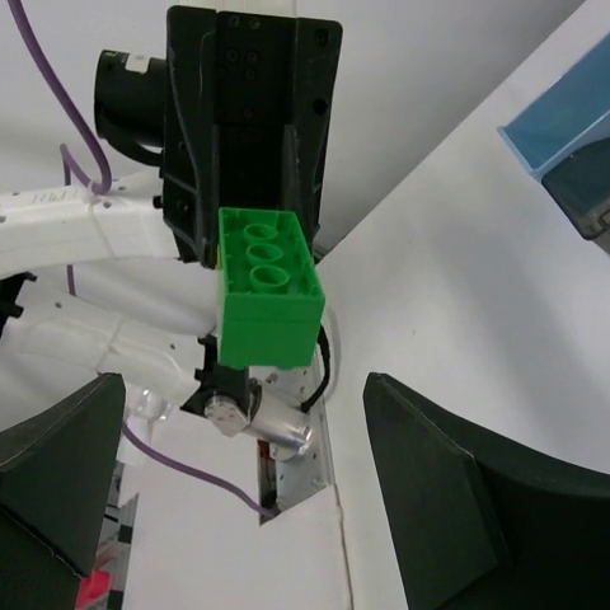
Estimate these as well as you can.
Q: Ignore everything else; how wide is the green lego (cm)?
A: 3.1 cm
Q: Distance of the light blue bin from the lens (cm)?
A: 41.5 cm
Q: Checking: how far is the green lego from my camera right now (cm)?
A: 14.9 cm
